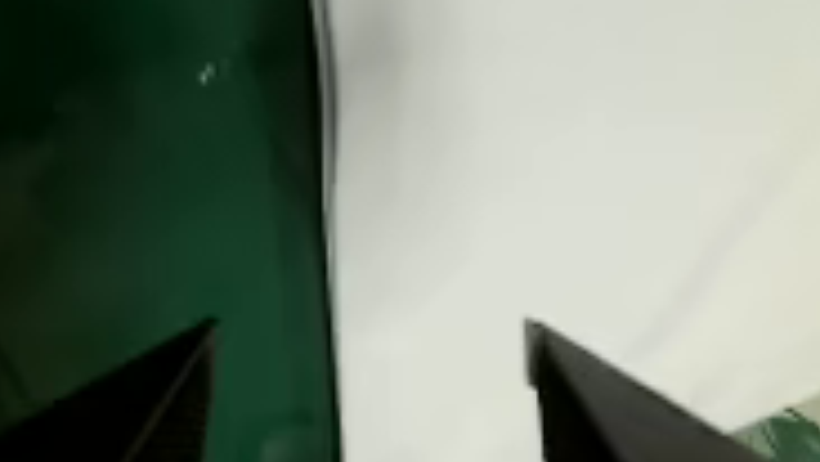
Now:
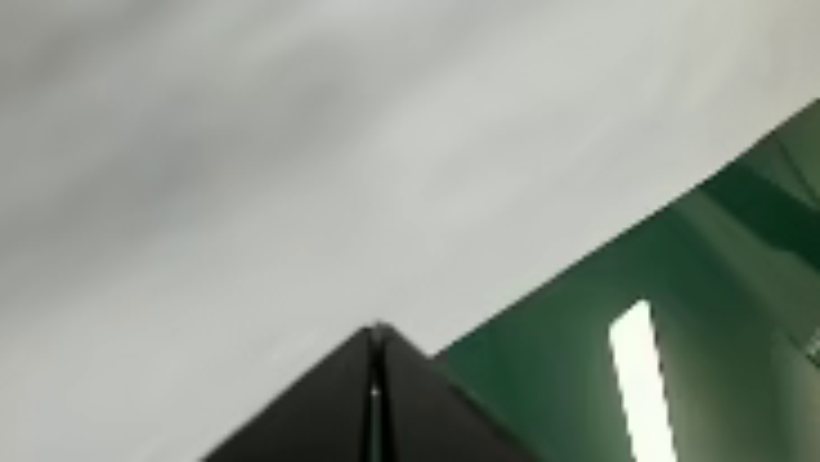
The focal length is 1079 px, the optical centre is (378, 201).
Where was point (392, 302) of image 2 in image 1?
out of view
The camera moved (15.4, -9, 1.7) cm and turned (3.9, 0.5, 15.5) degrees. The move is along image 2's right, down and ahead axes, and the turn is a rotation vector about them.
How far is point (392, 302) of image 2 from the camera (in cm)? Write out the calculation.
Same point in image 1: out of view, so can't triangulate
Estimated depth ≈ 34.0 cm
